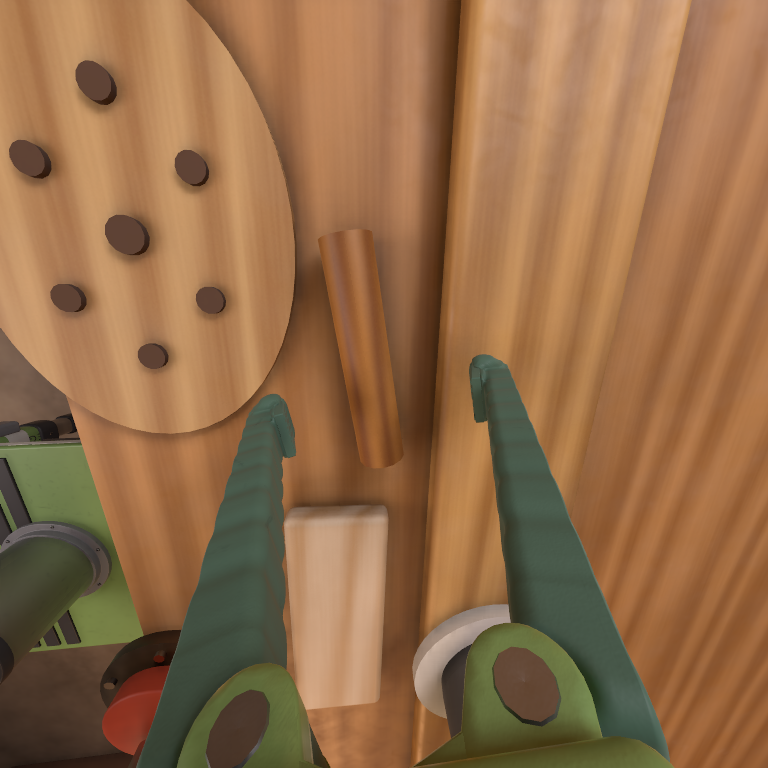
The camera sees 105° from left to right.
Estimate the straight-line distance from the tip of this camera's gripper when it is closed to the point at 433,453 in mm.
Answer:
106

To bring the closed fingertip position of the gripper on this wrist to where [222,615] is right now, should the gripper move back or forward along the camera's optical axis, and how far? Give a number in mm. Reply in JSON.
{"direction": "back", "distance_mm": 165}

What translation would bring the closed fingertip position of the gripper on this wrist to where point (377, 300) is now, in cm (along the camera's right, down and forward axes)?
(-0.2, -7.9, 0.3)

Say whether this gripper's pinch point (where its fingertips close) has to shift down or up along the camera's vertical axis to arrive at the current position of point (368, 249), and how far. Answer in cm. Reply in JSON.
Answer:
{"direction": "up", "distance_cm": 11.4}

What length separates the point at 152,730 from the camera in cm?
5.1

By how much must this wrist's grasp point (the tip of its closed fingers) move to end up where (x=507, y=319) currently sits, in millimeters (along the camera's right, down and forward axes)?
(109, -67, 19)

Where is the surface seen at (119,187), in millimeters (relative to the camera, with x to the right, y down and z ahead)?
(-199, -148, 221)

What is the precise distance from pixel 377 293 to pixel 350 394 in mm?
89

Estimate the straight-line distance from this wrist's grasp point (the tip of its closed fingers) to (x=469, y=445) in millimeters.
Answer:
111

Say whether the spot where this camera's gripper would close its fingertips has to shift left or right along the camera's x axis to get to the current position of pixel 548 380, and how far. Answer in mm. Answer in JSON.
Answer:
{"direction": "right", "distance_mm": 156}

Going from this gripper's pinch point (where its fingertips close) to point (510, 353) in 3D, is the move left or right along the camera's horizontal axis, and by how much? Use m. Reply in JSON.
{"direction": "right", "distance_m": 0.116}

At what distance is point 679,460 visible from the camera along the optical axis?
357mm

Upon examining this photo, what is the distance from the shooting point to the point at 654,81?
0.697 ft

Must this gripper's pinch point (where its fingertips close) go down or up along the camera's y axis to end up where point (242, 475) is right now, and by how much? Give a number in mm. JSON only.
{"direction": "down", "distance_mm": 29}

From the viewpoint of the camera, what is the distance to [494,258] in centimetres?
23.7

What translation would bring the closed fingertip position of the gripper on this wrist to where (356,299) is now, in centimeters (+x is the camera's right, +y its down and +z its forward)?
(-1.8, -7.7, -0.6)

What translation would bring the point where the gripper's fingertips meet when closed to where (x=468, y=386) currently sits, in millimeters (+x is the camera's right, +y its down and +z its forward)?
(80, -9, 33)

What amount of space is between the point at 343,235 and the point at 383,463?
192 mm

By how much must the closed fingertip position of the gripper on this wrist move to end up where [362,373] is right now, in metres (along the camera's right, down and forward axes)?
(-0.015, -0.020, 0.012)

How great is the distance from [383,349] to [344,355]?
3.3 cm
